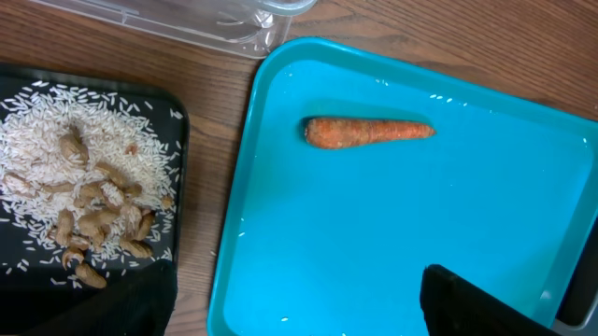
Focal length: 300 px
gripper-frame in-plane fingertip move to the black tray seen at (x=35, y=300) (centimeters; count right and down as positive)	[-21.9, 13.6]
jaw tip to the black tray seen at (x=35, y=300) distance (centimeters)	27.8
